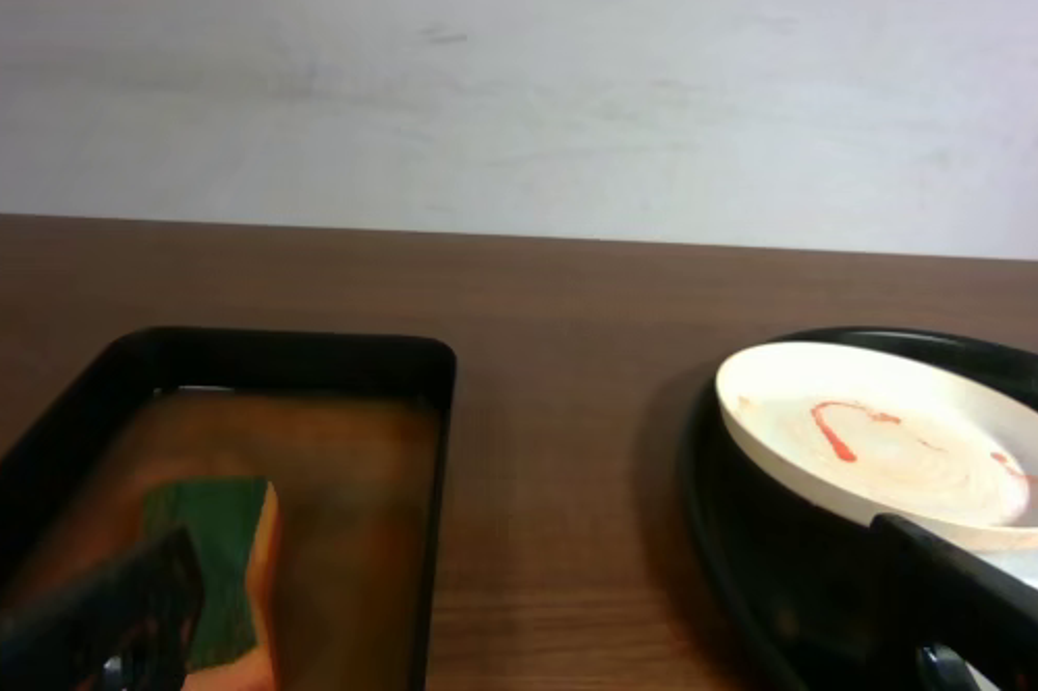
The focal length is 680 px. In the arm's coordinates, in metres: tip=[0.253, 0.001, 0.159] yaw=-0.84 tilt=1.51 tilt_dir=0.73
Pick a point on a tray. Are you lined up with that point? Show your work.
Tray: at (162, 366)
Spot straight below the gripper: below the picture
Gap right in the picture ≈ -0.200 m
Gap up in the picture ≈ 0.249 m
Picture right, in the arm's axes = (cos(yaw), sin(yaw)) = (cos(-0.84), sin(-0.84)) = (0.667, -0.745)
Picture up, in the arm's axes = (-sin(yaw), cos(yaw)) = (0.745, 0.667)
Move = gap right * picture right + gap up * picture up = -0.200 * (0.667, -0.745) + 0.249 * (0.745, 0.667) = (0.052, 0.315) m
Target = tip + move = (0.253, 0.001) + (0.052, 0.315) = (0.305, 0.316) m
Length of the move = sqrt(0.052^2 + 0.315^2) = 0.319 m
Lined up (within 0.02 m)? 0.319 >= 0.02, so no
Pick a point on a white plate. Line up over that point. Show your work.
White plate: at (877, 432)
Spot straight below the gripper: below the picture
Gap right in the picture ≈ 0.205 m
Gap up in the picture ≈ 0.233 m
Picture right, in the arm's axes = (cos(yaw), sin(yaw)) = (cos(-0.84), sin(-0.84)) = (0.667, -0.745)
Picture up, in the arm's axes = (-sin(yaw), cos(yaw)) = (0.745, 0.667)
Move = gap right * picture right + gap up * picture up = 0.205 * (0.667, -0.745) + 0.233 * (0.745, 0.667) = (0.310, 0.003) m
Target = tip + move = (0.253, 0.001) + (0.310, 0.003) = (0.563, 0.004) m
Length of the move = sqrt(0.310^2 + 0.003^2) = 0.310 m
Lined up before the move (within 0.02 m)? 0.310 >= 0.02, so no
